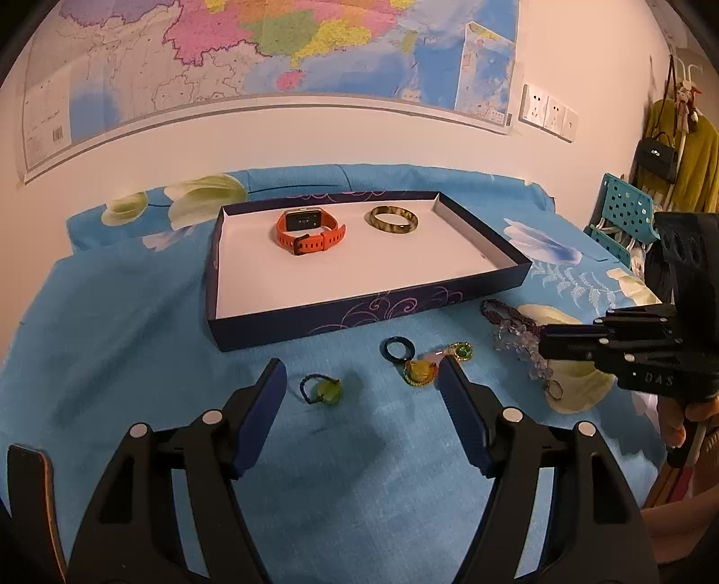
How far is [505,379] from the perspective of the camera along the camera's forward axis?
177 mm

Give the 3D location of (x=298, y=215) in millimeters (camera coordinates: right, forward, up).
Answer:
(-70, 291, 81)

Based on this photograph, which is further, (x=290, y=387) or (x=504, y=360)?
(x=504, y=360)

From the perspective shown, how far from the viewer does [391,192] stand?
0.353 metres

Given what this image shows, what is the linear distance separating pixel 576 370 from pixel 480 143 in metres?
0.445

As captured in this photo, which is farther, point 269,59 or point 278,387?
point 269,59

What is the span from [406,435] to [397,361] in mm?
54

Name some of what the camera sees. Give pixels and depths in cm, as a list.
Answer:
- tray (360,310): 19.5 cm

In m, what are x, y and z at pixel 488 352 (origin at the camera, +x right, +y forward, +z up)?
(0.098, 0.196, -0.050)

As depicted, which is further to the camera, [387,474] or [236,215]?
[236,215]

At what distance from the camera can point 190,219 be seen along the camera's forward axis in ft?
1.088

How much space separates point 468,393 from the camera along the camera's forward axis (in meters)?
0.087

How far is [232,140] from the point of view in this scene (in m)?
0.315

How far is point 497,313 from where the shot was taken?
0.232 meters

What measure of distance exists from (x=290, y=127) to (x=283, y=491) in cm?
40.7

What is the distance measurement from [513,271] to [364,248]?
155 millimetres

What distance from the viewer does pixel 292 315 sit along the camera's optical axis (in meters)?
0.174

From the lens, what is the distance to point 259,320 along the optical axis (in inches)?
6.54
